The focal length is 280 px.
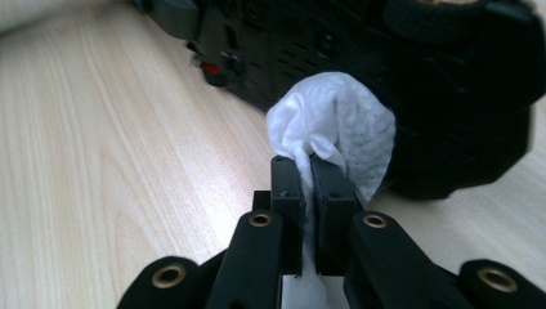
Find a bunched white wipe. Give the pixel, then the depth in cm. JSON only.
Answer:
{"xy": [341, 122], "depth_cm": 7.9}

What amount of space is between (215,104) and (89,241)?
0.298 feet

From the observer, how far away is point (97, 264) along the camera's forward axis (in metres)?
0.126

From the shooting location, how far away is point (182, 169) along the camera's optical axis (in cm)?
13.9

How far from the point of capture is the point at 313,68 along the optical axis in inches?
3.27

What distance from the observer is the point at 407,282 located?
0.158 ft

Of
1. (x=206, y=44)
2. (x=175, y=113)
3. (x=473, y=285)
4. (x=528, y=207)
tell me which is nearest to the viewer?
(x=473, y=285)

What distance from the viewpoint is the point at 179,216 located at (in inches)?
5.00

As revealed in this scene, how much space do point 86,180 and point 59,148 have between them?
1.45 inches

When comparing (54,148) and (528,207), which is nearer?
(528,207)

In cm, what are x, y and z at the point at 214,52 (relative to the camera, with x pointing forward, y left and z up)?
(12.4, 2.6, 4.5)

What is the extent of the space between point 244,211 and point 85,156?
0.105 metres

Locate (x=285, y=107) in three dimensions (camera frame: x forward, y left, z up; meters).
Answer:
(0.089, -0.004, 0.015)

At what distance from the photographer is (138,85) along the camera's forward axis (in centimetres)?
17.6

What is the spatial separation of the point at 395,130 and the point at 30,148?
0.209 metres

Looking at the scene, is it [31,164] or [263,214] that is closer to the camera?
[263,214]

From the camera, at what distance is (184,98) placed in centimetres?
16.1

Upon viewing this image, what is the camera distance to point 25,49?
232mm
